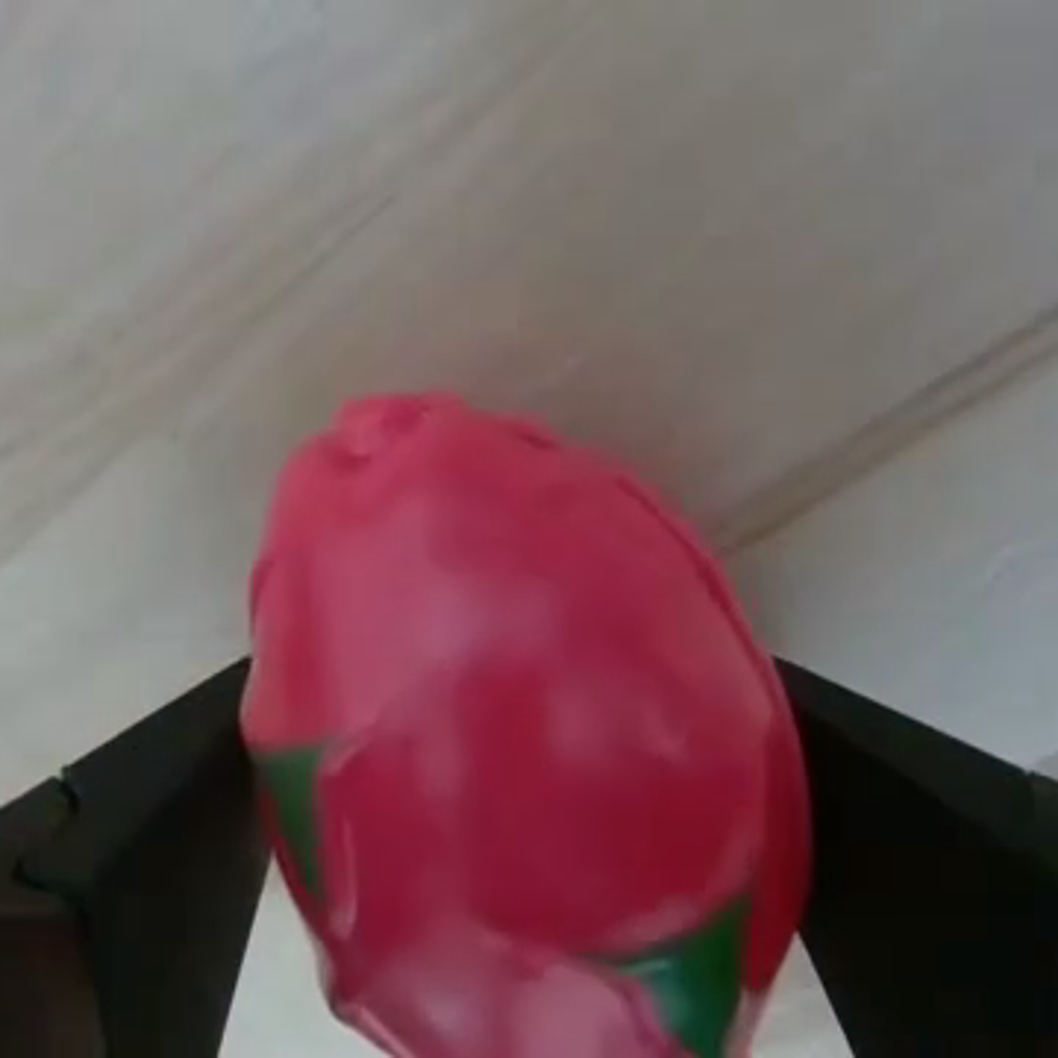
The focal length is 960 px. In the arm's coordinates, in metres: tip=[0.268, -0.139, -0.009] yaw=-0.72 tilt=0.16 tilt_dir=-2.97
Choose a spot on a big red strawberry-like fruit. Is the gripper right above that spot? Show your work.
Big red strawberry-like fruit: at (509, 733)
Spot straight below the gripper: (518, 703)
Offset right in the image ≈ -0.001 m
Offset up in the image ≈ 0.022 m, after correcting for the viewing angle (in raw pixels, the point is below the landing spot)
Image right, in the arm's axes = (cos(yaw), sin(yaw)) = (cos(-0.72), sin(-0.72)) = (0.752, -0.659)
Image up, in the arm's axes = (-sin(yaw), cos(yaw)) = (0.659, 0.752)
Move = offset right · image right + offset up · image up = -0.001 · (0.752, -0.659) + 0.022 · (0.659, 0.752) = (0.014, 0.017) m
New position = tip + move = (0.268, -0.139) + (0.014, 0.017) = (0.282, -0.122) m
Distance to move = √(0.014² + 0.017²) = 0.022 m
Lined up (within 0.02 m)? 0.022 ≥ 0.02, so no
